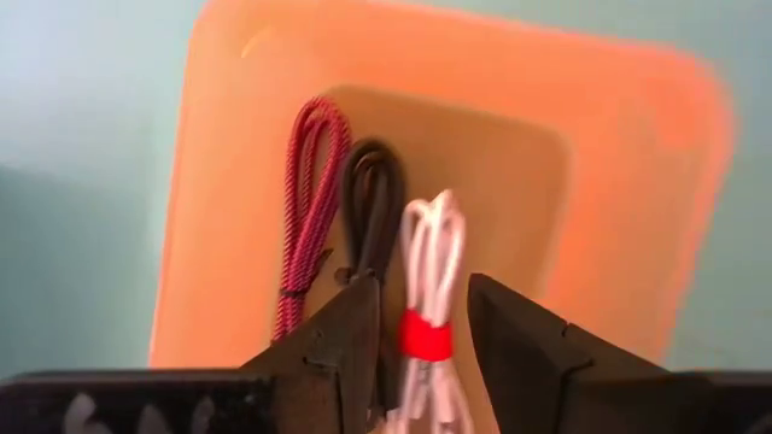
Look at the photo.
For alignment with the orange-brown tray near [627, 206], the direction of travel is right.
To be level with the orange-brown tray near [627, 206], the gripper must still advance 0.061 m.
